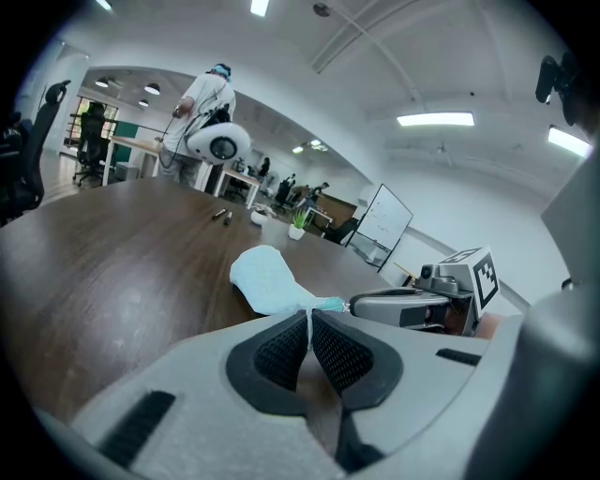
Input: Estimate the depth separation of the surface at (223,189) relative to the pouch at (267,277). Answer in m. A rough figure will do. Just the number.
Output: 3.0
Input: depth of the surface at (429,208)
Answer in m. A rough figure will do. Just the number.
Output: 2.3
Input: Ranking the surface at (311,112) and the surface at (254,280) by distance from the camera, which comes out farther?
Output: surface at (311,112)
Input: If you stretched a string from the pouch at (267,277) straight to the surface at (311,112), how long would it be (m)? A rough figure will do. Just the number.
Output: 3.2
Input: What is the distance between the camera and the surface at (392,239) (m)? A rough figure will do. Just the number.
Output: 2.6
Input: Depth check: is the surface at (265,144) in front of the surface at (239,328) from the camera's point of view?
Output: no
